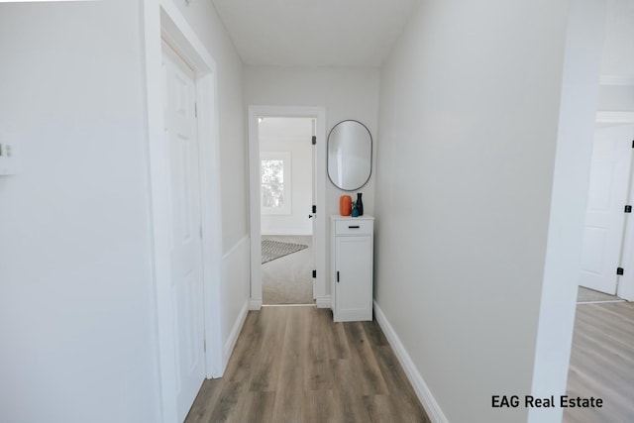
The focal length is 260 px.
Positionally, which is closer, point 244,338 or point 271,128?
point 244,338

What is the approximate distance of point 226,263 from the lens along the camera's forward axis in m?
2.08

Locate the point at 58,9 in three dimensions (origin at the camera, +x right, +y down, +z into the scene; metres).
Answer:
(-0.65, -0.51, 0.67)

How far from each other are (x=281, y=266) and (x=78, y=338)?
3.82m

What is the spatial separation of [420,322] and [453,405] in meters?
0.48

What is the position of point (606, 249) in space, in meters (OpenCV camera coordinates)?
(3.67, 0.48, 3.35)

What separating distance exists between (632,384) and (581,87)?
230 cm

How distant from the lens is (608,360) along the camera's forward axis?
207cm

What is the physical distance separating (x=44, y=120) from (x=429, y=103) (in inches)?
69.0

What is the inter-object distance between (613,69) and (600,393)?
2989 millimetres

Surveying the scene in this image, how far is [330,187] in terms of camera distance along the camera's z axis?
293 centimetres

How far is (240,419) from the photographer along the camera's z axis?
1.56 metres

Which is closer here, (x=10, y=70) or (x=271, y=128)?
(x=10, y=70)

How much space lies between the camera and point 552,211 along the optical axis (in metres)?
0.83

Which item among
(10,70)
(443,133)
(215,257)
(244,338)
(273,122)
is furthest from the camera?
(273,122)

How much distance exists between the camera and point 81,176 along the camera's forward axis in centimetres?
75

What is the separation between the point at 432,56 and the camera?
161 centimetres

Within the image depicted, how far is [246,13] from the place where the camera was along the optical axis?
75.7 inches

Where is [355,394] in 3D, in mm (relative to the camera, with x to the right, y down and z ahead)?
(252, 1213, 1749)

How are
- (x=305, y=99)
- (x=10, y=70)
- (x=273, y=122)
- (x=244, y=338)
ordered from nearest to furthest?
(x=10, y=70) < (x=244, y=338) < (x=305, y=99) < (x=273, y=122)

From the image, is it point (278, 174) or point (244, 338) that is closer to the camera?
point (244, 338)

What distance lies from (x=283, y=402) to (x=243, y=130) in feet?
7.77

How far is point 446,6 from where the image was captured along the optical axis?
1.45 m
